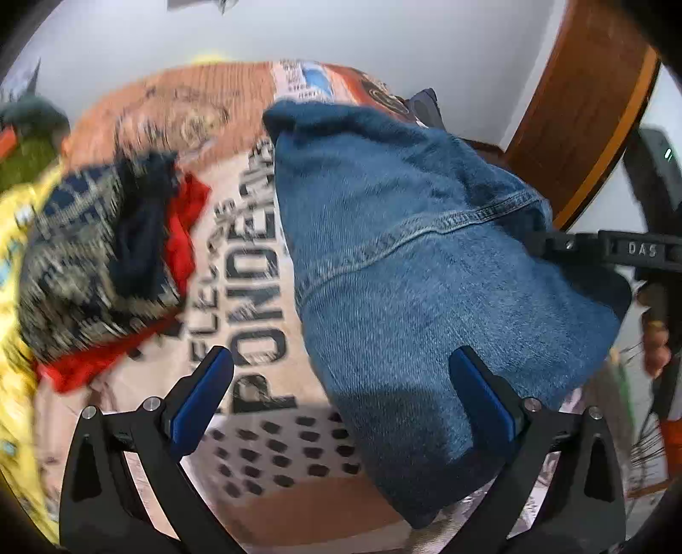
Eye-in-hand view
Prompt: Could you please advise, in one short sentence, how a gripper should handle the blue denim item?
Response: Pinch a fold of the denim firmly and lift it slowly, as it is soft and will change shape.

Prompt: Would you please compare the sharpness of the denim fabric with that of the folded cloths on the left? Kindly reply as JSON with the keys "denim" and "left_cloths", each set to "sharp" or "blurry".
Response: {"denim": "sharp", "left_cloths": "blurry"}

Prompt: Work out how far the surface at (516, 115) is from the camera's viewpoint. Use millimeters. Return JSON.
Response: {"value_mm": 1406}

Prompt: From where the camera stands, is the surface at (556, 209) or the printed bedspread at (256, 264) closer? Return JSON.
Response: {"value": "printed bedspread at (256, 264)"}

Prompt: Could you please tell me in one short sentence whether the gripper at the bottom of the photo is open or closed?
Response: The gripper is open, with its two jaws well apart.

